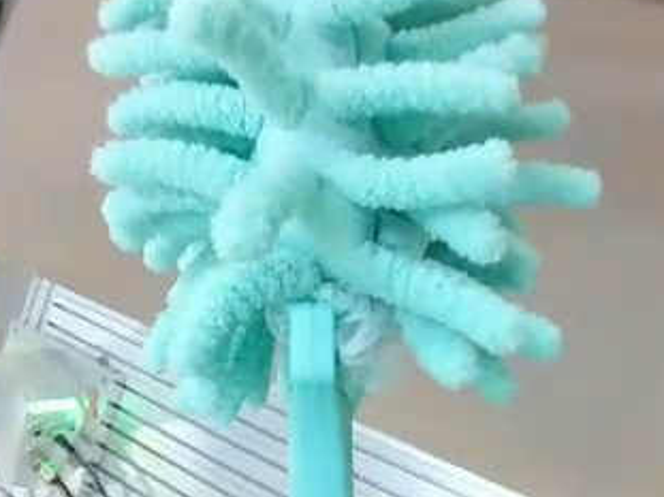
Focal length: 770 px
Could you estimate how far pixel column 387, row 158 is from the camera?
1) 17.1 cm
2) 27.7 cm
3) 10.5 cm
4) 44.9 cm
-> 3)
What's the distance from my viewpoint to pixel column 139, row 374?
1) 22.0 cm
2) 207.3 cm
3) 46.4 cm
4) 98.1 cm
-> 4)
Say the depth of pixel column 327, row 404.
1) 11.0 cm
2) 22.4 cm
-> 1)
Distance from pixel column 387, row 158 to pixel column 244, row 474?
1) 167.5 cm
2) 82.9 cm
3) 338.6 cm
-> 2)
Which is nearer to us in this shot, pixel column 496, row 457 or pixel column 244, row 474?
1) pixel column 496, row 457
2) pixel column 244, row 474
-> 1)
